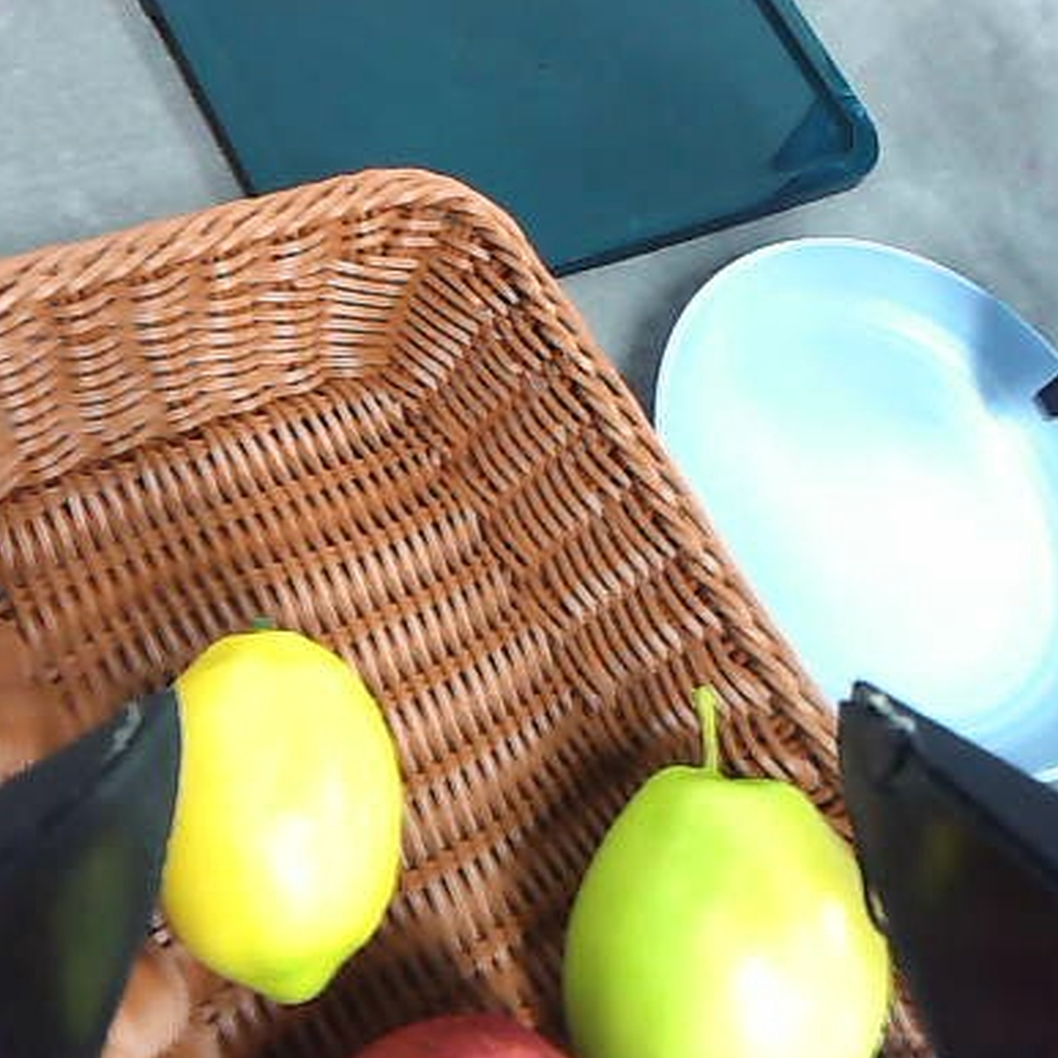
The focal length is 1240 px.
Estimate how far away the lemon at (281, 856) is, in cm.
26.1
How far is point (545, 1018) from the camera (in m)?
0.315
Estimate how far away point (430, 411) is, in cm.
37.7
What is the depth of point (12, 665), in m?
0.292
